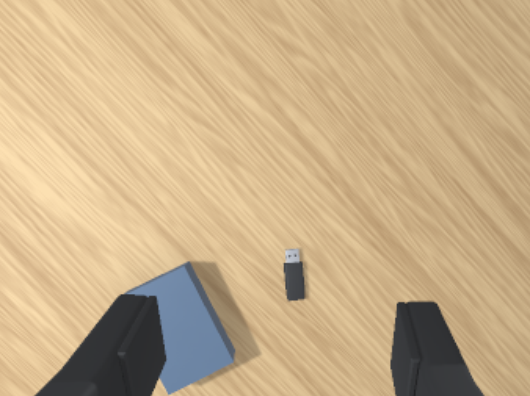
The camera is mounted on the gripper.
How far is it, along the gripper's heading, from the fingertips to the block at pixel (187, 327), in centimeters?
about 21.2cm
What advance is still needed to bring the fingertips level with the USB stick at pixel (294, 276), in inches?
about 10.4in
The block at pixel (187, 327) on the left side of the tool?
yes
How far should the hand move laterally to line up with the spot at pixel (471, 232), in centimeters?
15.5cm right
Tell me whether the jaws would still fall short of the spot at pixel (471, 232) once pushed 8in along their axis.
yes
